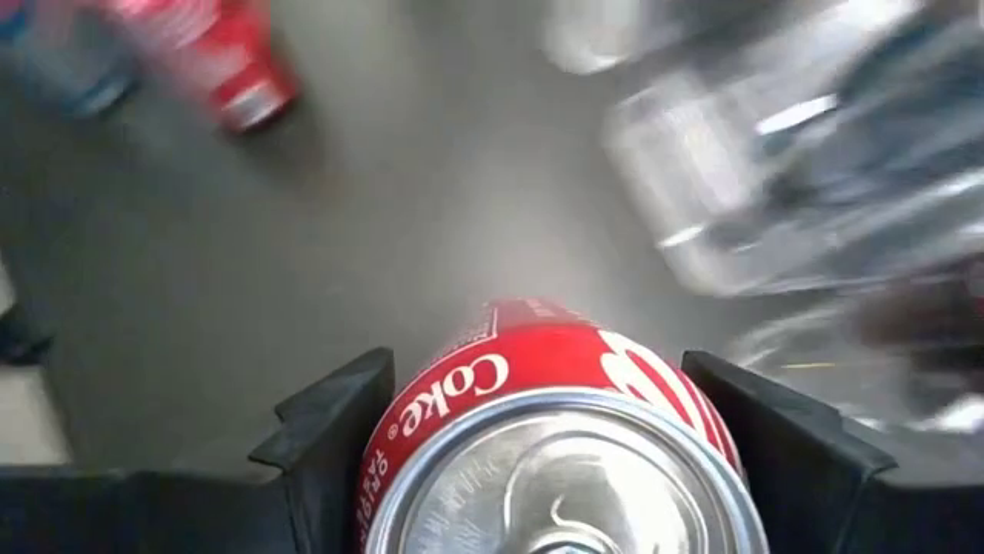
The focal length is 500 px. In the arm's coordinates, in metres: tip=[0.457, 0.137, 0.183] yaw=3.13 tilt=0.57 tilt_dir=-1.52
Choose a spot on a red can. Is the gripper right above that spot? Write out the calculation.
Red can: at (534, 348)
Where the gripper would land: (539, 365)
Offset right in the image ≈ -0.003 m
Offset up in the image ≈ 0.001 m
Image right, in the arm's axes = (cos(yaw), sin(yaw)) = (cos(3.13), sin(3.13)) = (-1.000, 0.012)
Image up, in the arm's axes = (-sin(yaw), cos(yaw)) = (-0.012, -1.000)
Move = offset right × image right + offset up × image up = -0.003 × (-1.000, 0.012) + 0.001 × (-0.012, -1.000) = (0.003, -0.001) m
Target = tip + move = (0.457, 0.137) + (0.003, -0.001) = (0.460, 0.136) m
Distance to move = √(0.003² + (-0.001)²) = 0.003 m
Lined up (within 0.02 m)? 0.003 < 0.02, so yes
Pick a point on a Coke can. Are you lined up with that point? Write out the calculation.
Coke can: at (551, 447)
Where the gripper would land: (539, 365)
Offset right in the image ≈ -0.001 m
Offset up in the image ≈ -0.012 m
Image right, in the arm's axes = (cos(yaw), sin(yaw)) = (cos(3.13), sin(3.13)) = (-1.000, 0.012)
Image up, in the arm's axes = (-sin(yaw), cos(yaw)) = (-0.012, -1.000)
Move = offset right × image right + offset up × image up = -0.001 × (-1.000, 0.012) + (-0.012) × (-0.012, -1.000) = (0.001, 0.012) m
Target = tip + move = (0.457, 0.137) + (0.001, 0.012) = (0.458, 0.149) m
Distance to move = √(0.001² + 0.012²) = 0.012 m
Lined up (within 0.02 m)? 0.012 < 0.02, so yes
